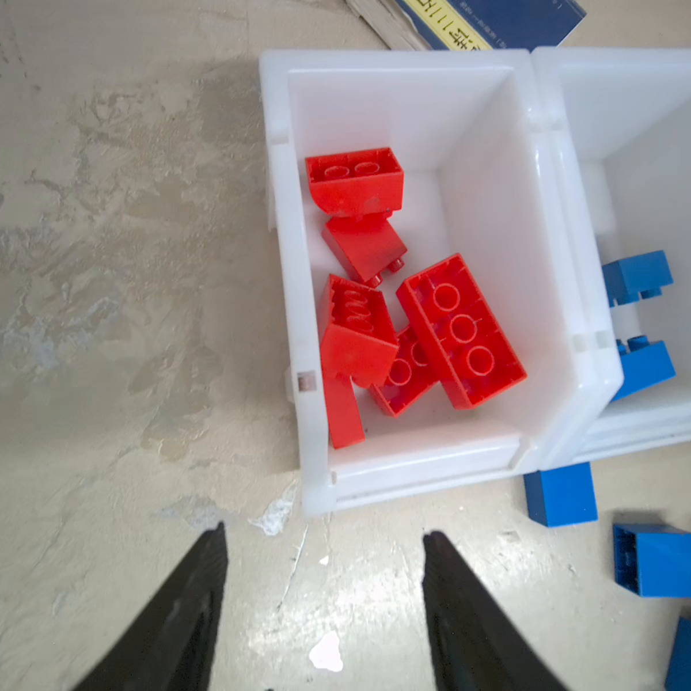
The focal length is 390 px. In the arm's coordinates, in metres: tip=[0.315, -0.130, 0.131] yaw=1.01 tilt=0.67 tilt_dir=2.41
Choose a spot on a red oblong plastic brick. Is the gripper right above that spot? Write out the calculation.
Red oblong plastic brick: pixel (359, 344)
Spot straight below the gripper: (295, 482)
Gap right in the picture ≈ 0.021 m
Gap up in the picture ≈ 0.059 m
Picture right, in the arm's axes = (cos(yaw), sin(yaw)) = (cos(1.01), sin(1.01)) = (0.532, 0.847)
Picture up, in the arm's axes = (-sin(yaw), cos(yaw)) = (-0.847, 0.532)
Move = gap right × picture right + gap up × picture up = 0.021 × (0.532, 0.847) + 0.059 × (-0.847, 0.532) = (-0.039, 0.049) m
New position = tip + move = (0.315, -0.130) + (-0.039, 0.049) = (0.276, -0.081) m
Distance to move = √((-0.039)² + 0.049²) = 0.063 m
Lined up (within 0.02 m)? 0.063 ≥ 0.02, so no
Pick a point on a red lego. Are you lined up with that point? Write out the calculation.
Red lego: pixel (474, 361)
Spot straight below the gripper: (295, 482)
Gap right in the picture ≈ 0.082 m
Gap up in the picture ≈ 0.056 m
Picture right, in the arm's axes = (cos(yaw), sin(yaw)) = (cos(1.01), sin(1.01)) = (0.532, 0.847)
Picture up, in the arm's axes = (-sin(yaw), cos(yaw)) = (-0.847, 0.532)
Move = gap right × picture right + gap up × picture up = 0.082 × (0.532, 0.847) + 0.056 × (-0.847, 0.532) = (-0.004, 0.099) m
New position = tip + move = (0.315, -0.130) + (-0.004, 0.099) = (0.311, -0.031) m
Distance to move = √((-0.004)² + 0.099²) = 0.099 m
Lined up (within 0.02 m)? 0.099 ≥ 0.02, so no
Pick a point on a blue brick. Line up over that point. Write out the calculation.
Blue brick: pixel (558, 490)
Spot straight below the gripper: (295, 482)
Gap right in the picture ≈ 0.143 m
Gap up in the picture ≈ -0.006 m
Picture right, in the arm's axes = (cos(yaw), sin(yaw)) = (cos(1.01), sin(1.01)) = (0.532, 0.847)
Picture up, in the arm's axes = (-sin(yaw), cos(yaw)) = (-0.847, 0.532)
Move = gap right × picture right + gap up × picture up = 0.143 × (0.532, 0.847) + (-0.006) × (-0.847, 0.532) = (0.081, 0.118) m
New position = tip + move = (0.315, -0.130) + (0.081, 0.118) = (0.396, -0.012) m
Distance to move = √(0.081² + 0.118²) = 0.143 m
Already lined up (within 0.02 m)? 0.143 ≥ 0.02, so no
